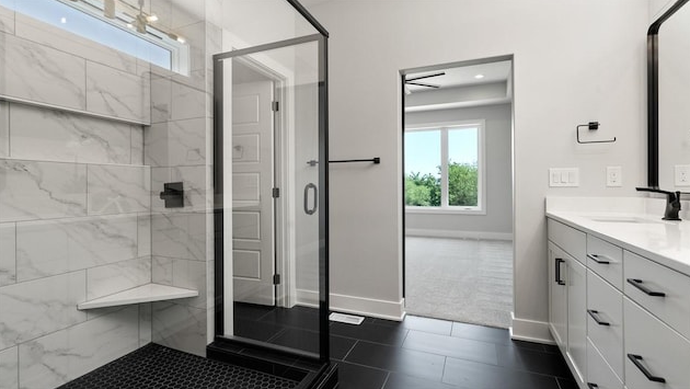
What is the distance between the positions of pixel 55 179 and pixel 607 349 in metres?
2.49

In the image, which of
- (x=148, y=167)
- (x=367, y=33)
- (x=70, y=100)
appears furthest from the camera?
(x=367, y=33)

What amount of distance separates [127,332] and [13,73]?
1.44 m

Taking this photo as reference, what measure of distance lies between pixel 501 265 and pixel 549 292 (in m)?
2.18

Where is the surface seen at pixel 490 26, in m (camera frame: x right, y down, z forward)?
(1.05, -1.21, 2.26)

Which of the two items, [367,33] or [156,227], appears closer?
[156,227]

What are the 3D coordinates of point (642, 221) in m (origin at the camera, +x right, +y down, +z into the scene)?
(1.61, 0.15, 1.68)

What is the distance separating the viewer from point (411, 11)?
247 centimetres

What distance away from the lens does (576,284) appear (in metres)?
1.52

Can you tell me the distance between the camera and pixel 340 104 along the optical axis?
2708mm

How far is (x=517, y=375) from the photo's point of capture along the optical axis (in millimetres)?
1767

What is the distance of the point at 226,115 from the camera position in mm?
1842

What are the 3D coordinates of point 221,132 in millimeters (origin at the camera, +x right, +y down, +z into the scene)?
(-726, -368, 1842)

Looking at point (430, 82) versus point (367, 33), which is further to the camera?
point (430, 82)

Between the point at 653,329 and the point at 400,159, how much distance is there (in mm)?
1876

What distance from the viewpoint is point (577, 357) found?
1.51 metres

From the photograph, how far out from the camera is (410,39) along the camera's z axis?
2484mm

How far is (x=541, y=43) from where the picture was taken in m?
2.14

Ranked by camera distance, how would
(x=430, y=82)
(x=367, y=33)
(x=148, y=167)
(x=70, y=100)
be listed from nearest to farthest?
(x=70, y=100), (x=148, y=167), (x=367, y=33), (x=430, y=82)

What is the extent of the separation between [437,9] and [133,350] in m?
3.12

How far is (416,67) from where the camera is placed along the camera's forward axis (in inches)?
97.3

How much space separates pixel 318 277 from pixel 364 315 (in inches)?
35.2

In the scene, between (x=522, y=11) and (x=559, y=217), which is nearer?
(x=559, y=217)
